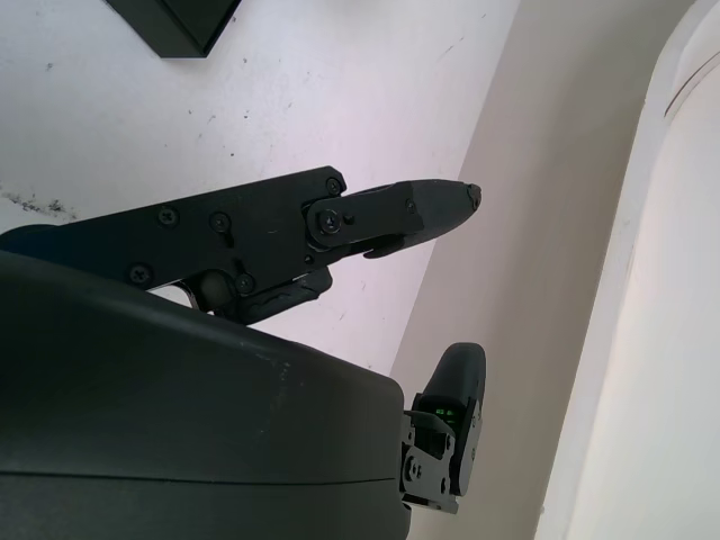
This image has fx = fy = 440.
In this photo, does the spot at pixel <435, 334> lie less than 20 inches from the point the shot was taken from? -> no
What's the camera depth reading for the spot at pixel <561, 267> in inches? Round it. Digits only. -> 27
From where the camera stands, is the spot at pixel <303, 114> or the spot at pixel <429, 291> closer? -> spot at pixel <303, 114>
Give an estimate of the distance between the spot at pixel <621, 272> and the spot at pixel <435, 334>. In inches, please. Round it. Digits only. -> 11
